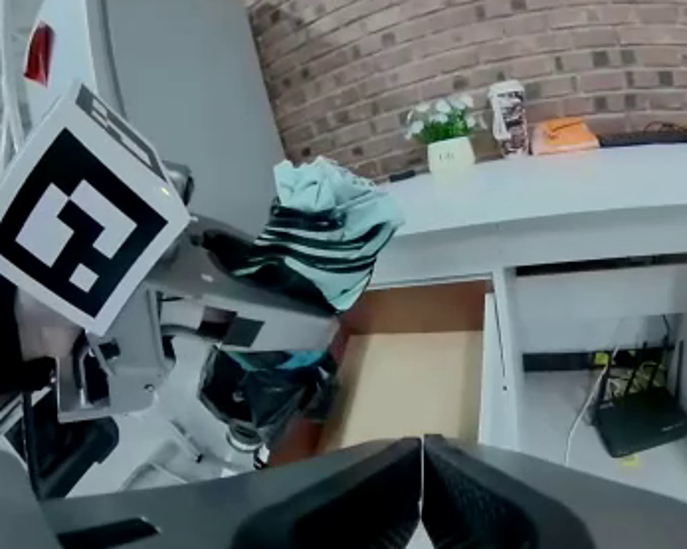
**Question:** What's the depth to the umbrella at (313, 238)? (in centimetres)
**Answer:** 16.9

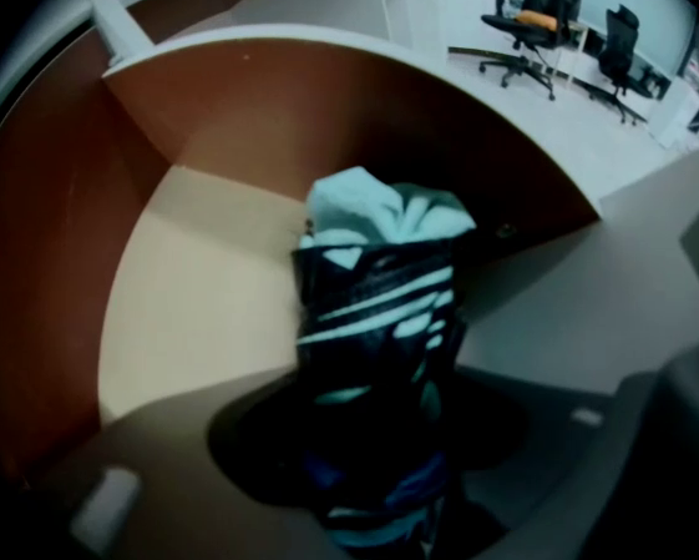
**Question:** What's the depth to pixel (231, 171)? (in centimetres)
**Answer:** 10.8

